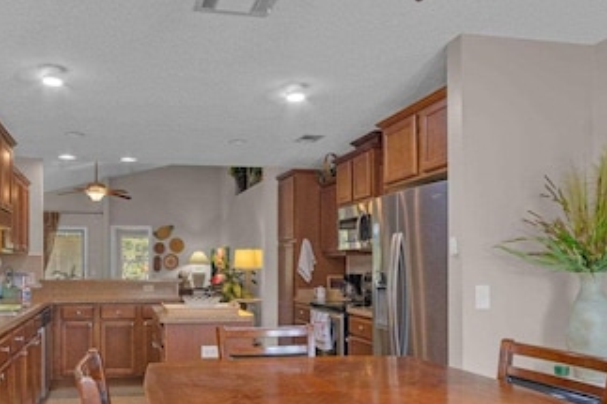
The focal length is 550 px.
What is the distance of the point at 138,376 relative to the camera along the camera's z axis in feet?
16.8

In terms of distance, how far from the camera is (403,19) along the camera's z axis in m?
2.82

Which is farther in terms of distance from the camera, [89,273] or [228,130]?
[89,273]

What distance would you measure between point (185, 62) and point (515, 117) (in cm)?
183

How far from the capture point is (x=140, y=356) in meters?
5.13

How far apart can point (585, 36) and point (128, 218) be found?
9.08 m

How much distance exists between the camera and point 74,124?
449 centimetres

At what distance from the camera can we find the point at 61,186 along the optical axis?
32.5ft

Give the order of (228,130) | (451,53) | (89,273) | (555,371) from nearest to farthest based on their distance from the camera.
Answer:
1. (555,371)
2. (451,53)
3. (228,130)
4. (89,273)

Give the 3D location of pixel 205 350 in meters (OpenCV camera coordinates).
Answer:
(-0.70, 1.05, 3.75)

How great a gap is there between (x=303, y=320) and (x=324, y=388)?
4677 millimetres

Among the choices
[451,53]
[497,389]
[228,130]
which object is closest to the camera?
[497,389]

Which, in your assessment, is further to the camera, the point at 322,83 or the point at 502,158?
the point at 322,83

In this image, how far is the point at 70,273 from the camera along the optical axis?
1026 centimetres

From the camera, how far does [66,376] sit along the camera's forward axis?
194 inches

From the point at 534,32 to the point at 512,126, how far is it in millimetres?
473

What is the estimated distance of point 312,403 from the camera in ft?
4.88

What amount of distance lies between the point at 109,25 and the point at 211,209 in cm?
863

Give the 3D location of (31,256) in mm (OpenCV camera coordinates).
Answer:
(-3122, 619, 5878)

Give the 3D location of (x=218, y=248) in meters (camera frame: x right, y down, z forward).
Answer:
(-1.71, 0.95, 10.72)

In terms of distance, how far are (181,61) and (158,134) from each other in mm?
1818

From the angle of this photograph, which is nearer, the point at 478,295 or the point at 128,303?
the point at 478,295

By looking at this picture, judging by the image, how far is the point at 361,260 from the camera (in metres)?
5.99
